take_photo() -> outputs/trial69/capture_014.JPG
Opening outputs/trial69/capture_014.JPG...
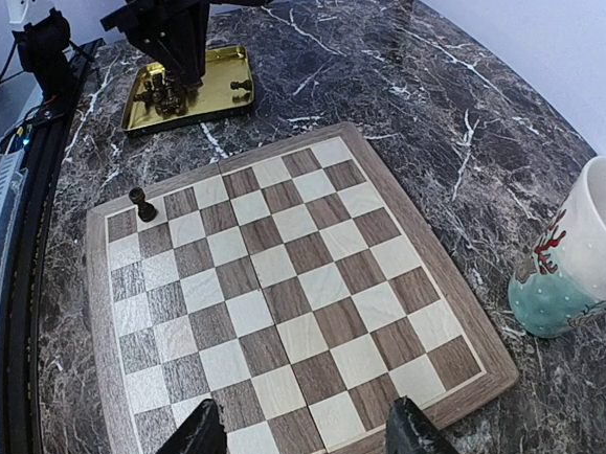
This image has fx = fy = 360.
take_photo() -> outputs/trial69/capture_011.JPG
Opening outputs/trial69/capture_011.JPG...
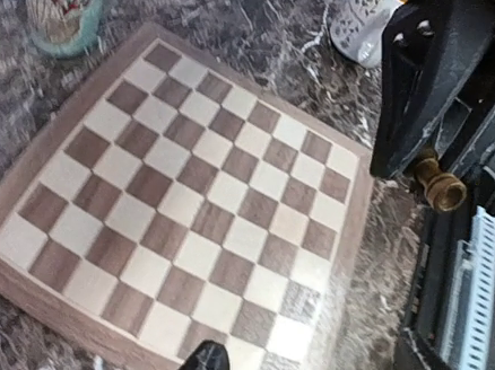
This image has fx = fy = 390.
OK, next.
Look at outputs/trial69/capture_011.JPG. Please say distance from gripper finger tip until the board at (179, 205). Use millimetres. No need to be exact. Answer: ~219 millimeters
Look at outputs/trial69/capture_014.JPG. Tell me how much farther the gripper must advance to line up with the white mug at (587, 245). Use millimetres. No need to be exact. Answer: ~88 millimeters
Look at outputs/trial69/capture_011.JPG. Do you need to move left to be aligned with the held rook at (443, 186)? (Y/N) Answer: N
